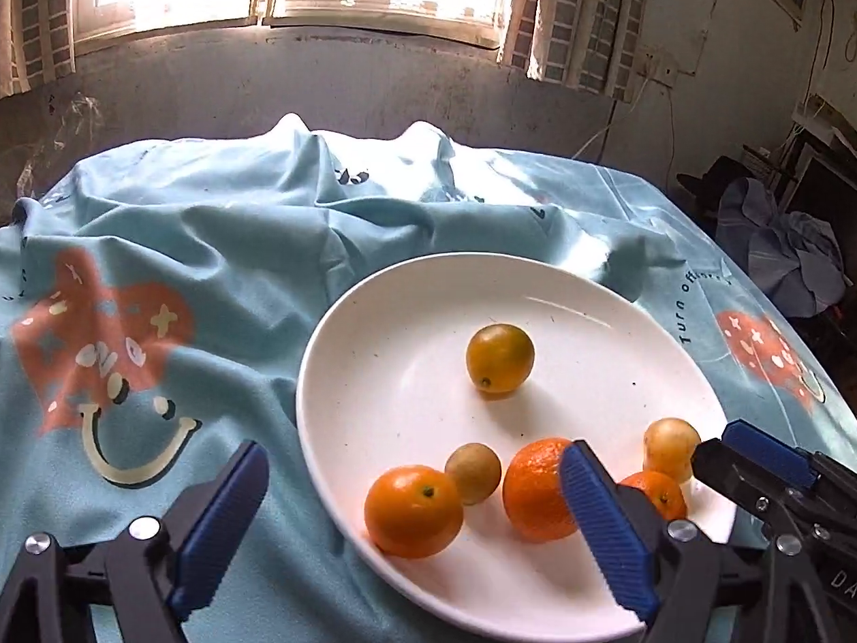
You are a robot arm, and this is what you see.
Suppose a radar at the camera lens pinged once. Would the echo off the yellow-green citrus arrive after the echo off the smooth orange near (413, 511)?
Yes.

Moving your eyes downward from the top of the picture, which do you hit first: the yellow-green citrus or the smooth orange near (413, 511)?
The yellow-green citrus.

Does the pale blue cartoon-print cloth near (194, 265) come after or before the image centre in a left-to-right scan?
Before.

A time-of-flight sensor at the camera times light round trips. Which gives the longer round trip: the smooth orange near (413, 511) or the yellow-green citrus?
The yellow-green citrus.

